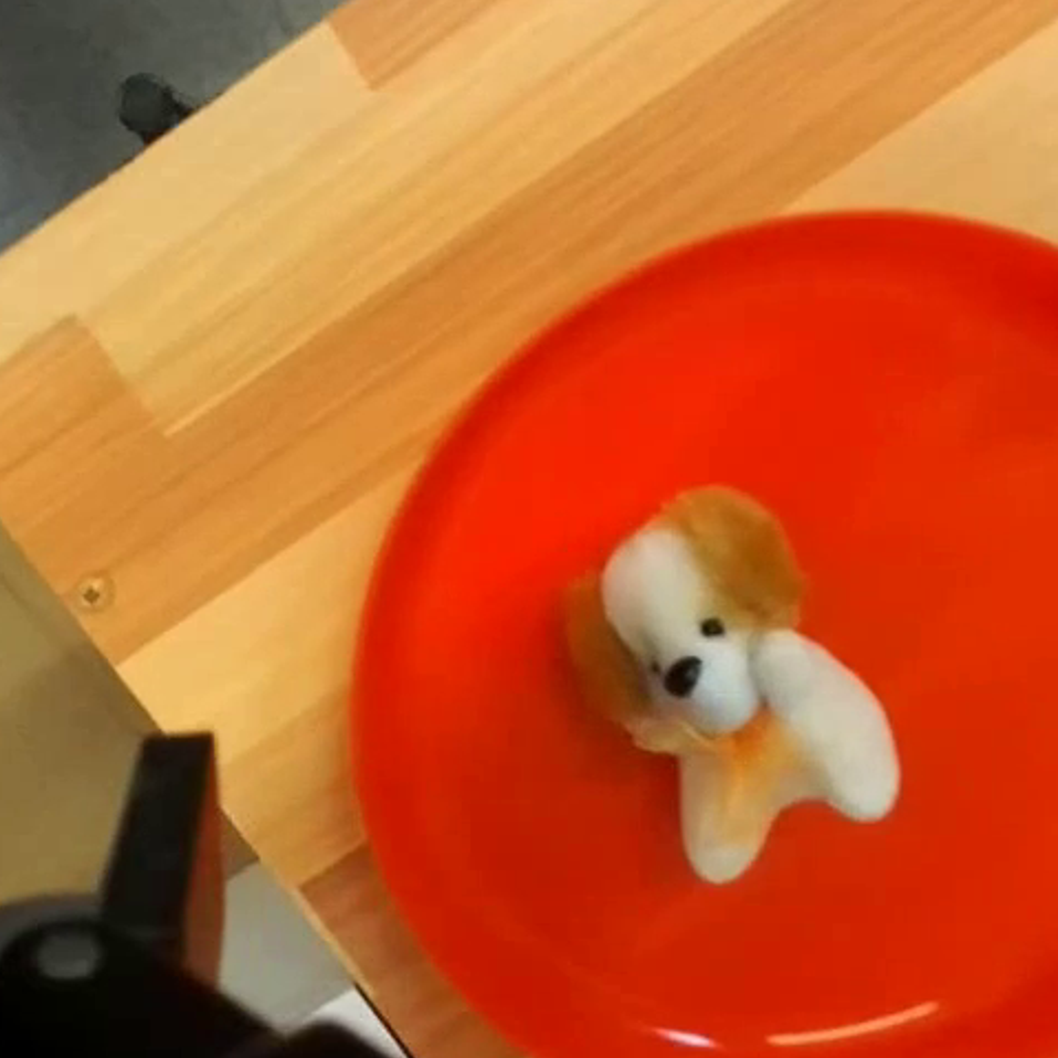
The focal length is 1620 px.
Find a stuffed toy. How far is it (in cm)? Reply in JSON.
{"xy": [729, 696], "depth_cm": 27.0}
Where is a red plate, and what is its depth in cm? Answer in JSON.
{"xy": [895, 369], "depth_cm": 30.2}
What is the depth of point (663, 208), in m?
0.302
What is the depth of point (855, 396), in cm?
30.4
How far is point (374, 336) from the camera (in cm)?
30.7
